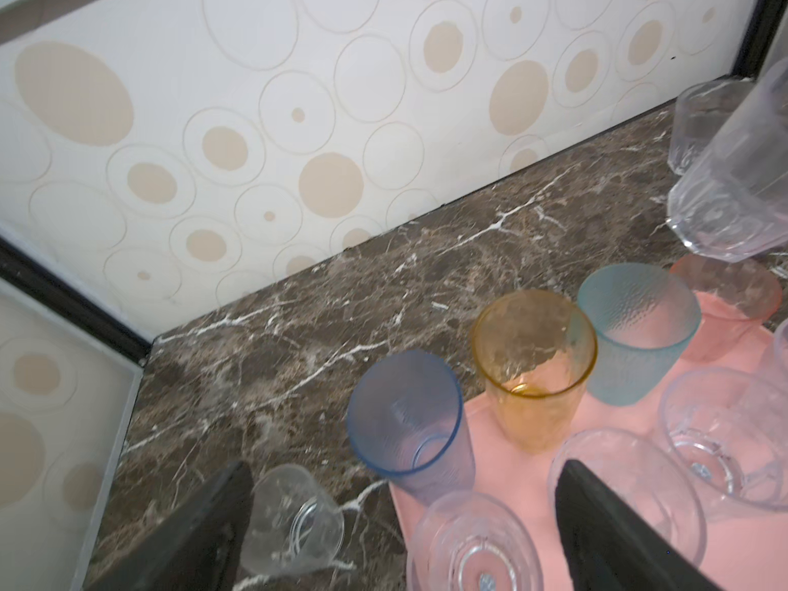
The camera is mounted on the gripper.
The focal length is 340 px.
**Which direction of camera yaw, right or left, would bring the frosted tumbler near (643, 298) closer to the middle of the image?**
right

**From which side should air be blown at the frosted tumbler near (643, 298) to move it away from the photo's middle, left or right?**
left

